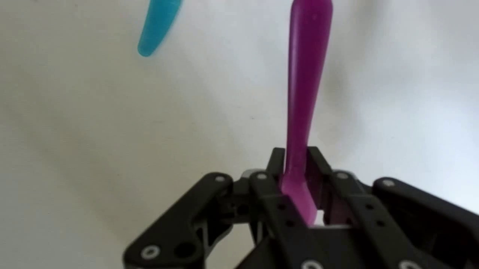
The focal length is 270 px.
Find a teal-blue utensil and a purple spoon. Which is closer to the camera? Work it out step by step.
Teal-blue utensil: at (157, 28), depth ≈ 22.1 cm
Purple spoon: at (308, 59), depth ≈ 12.5 cm
Comparison: 12.5 < 22.1
Closer: purple spoon
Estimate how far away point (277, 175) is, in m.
0.13
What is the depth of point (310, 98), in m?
0.14
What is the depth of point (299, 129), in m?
0.15
